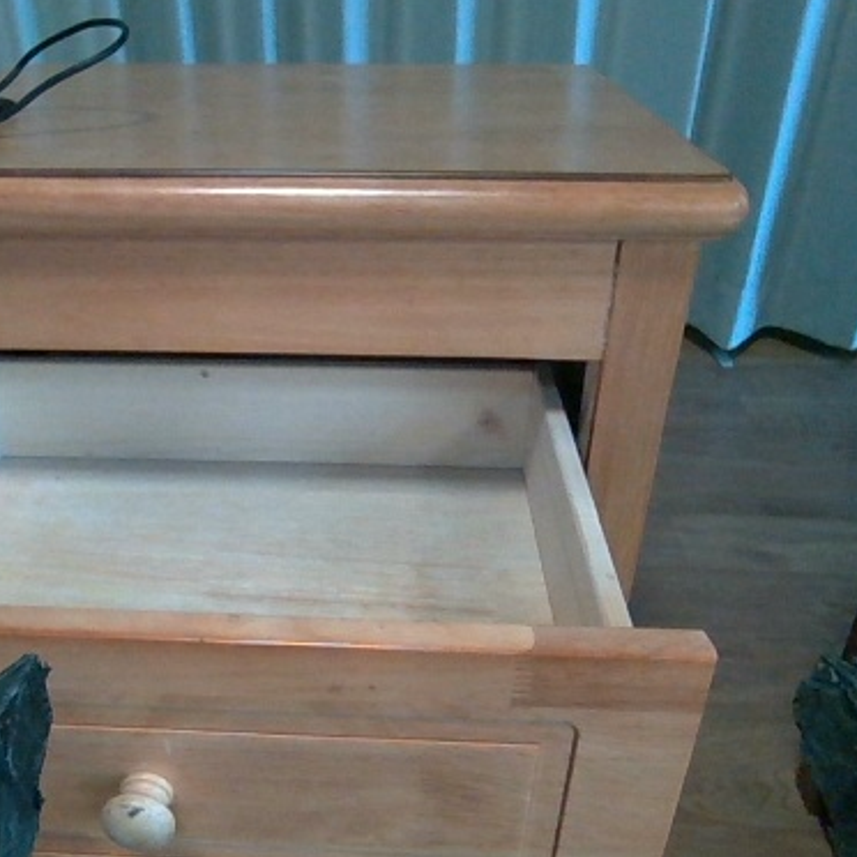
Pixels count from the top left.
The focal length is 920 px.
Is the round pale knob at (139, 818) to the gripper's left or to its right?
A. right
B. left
B.
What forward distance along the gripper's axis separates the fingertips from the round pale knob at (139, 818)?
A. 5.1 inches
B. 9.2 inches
A.
